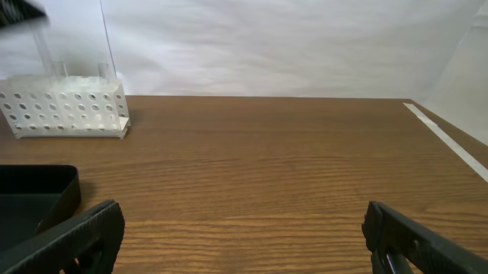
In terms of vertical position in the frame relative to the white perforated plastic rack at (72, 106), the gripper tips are further down.
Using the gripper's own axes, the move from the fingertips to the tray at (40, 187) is 27 cm to the left, 13 cm down and 18 cm forward.
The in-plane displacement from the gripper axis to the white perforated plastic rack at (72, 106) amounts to 29 cm to the left and 7 cm down.
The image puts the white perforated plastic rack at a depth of 41 cm.
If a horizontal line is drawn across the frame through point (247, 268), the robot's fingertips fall above it.
